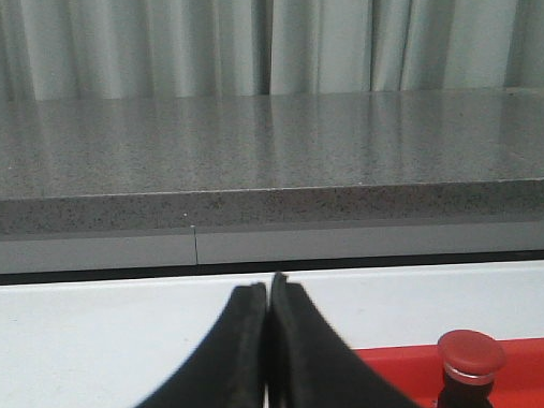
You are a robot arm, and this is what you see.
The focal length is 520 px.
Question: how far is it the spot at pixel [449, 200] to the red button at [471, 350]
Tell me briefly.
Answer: I get 27.4 cm.

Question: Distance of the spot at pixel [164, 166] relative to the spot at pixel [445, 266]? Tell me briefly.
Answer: roughly 34.4 cm

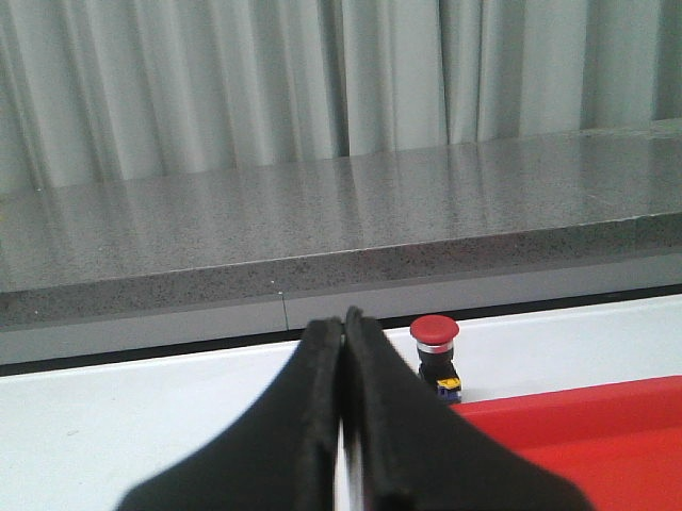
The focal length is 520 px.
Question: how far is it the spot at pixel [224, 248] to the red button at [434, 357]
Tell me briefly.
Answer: I get 29.7 cm.

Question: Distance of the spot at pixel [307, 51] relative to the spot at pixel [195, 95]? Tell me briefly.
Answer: roughly 24.7 cm

